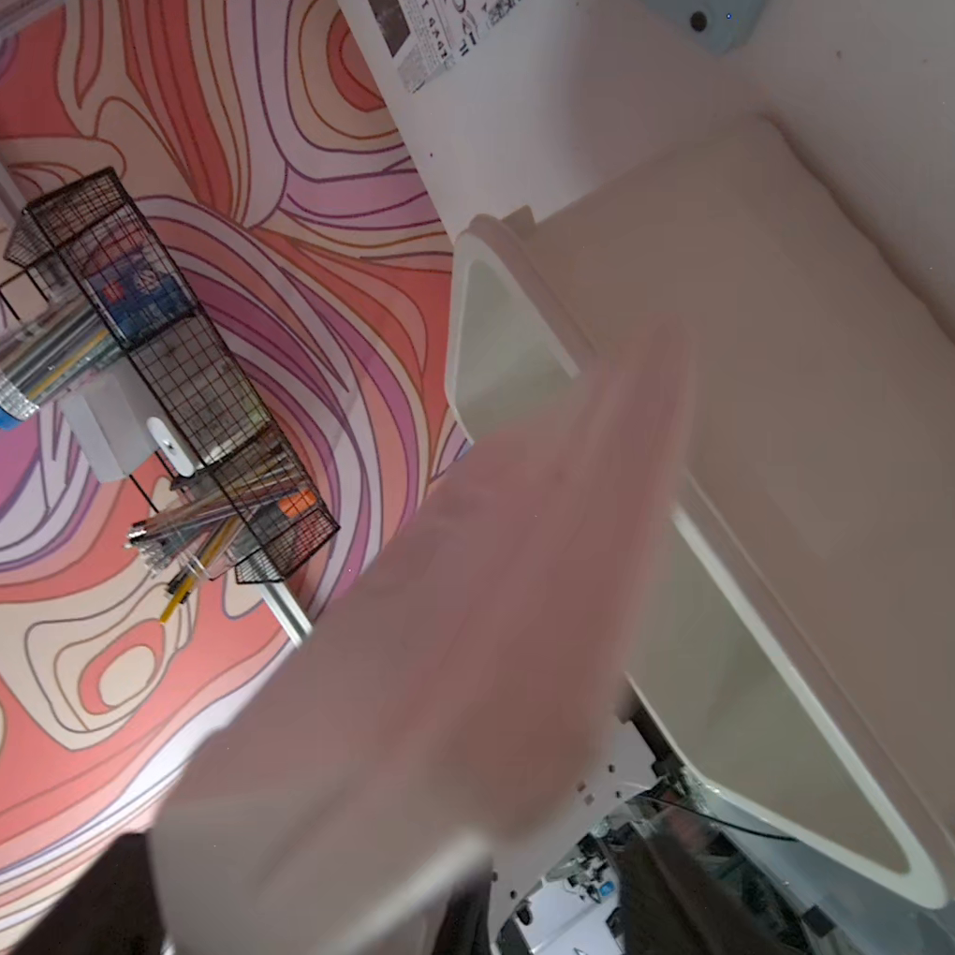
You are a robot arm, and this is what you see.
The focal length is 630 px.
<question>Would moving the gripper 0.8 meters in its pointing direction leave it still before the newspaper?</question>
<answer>no</answer>
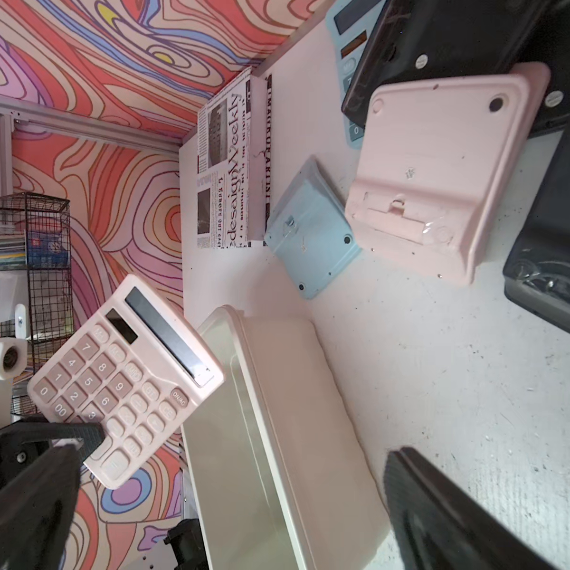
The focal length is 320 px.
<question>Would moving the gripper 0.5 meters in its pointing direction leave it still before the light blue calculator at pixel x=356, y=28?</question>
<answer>no</answer>
